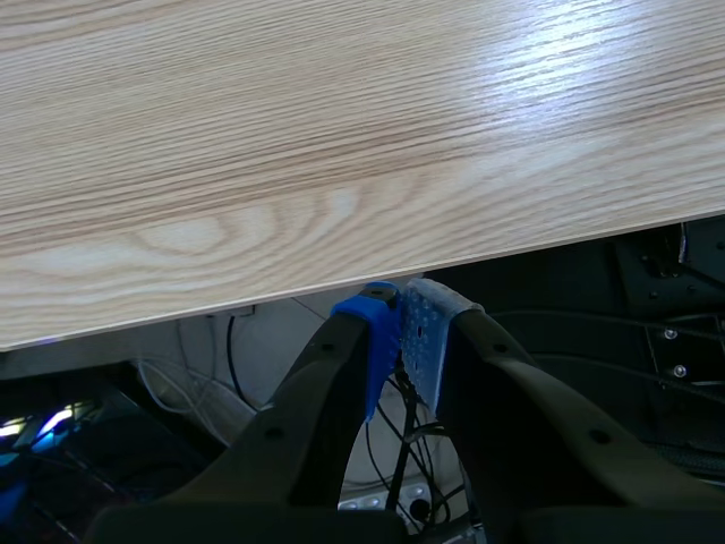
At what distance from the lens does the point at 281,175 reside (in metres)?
0.168

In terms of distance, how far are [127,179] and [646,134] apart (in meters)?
0.194

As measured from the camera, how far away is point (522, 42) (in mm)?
163

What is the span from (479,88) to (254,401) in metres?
0.885

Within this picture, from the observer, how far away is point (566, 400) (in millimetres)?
72

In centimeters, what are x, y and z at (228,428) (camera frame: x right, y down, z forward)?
(-29.1, 31.3, 94.0)

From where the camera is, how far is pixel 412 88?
16.6 cm

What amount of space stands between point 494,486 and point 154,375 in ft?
3.196

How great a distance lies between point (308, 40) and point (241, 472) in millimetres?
163

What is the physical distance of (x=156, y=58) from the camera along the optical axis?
176 mm

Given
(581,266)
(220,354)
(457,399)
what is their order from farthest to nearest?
1. (220,354)
2. (581,266)
3. (457,399)

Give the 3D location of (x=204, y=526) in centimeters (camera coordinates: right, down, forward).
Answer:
(-1.6, 2.4, 4.3)

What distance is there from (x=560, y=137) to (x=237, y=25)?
13.1 cm

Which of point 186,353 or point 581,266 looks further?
point 186,353

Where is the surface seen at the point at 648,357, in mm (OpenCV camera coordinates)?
(232, 62, 362)

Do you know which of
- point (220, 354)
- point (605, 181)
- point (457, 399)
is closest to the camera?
point (457, 399)

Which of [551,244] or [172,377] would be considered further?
[172,377]

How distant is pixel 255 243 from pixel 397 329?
7.2 cm

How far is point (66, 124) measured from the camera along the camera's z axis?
0.583ft

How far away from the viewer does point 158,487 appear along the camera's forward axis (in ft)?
2.701

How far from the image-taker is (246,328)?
95.2cm

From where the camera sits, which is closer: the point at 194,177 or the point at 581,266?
the point at 194,177

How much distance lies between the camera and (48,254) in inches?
6.87
